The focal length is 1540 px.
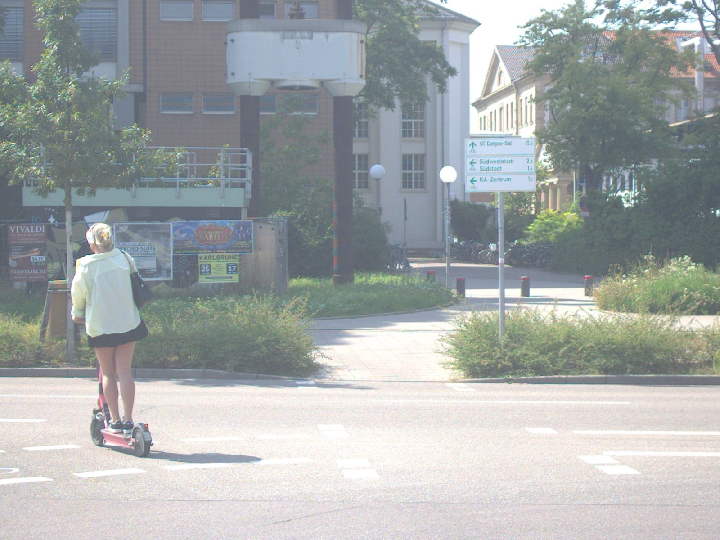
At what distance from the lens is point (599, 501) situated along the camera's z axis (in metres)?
10.1

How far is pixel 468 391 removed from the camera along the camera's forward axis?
19716mm

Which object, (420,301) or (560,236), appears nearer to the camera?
(420,301)

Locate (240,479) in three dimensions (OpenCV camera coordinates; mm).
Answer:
(-877, 1530, 11351)

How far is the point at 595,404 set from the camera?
17916 millimetres

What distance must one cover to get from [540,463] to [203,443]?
3.11m

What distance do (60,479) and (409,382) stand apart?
1008 centimetres

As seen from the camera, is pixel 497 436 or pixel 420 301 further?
pixel 420 301

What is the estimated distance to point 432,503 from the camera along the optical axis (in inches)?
397

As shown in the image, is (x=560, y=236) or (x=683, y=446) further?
(x=560, y=236)

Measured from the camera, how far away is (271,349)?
2189 cm

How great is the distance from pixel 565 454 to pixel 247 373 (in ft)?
30.5

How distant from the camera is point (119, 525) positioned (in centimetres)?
930

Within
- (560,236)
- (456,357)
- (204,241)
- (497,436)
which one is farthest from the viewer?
(560,236)

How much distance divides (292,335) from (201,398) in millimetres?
3930

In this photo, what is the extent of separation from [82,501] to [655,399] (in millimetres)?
9806

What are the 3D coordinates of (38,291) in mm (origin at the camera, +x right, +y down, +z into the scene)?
(-7091, 469, 34014)

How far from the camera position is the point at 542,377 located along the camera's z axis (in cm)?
2099

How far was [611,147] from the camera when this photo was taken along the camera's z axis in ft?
192

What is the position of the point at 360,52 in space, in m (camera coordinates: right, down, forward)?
(0.02, -5.50, 39.27)

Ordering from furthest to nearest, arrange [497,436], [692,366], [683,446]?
[692,366], [497,436], [683,446]

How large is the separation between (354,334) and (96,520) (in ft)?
58.9

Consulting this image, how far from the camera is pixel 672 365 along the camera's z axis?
70.2ft
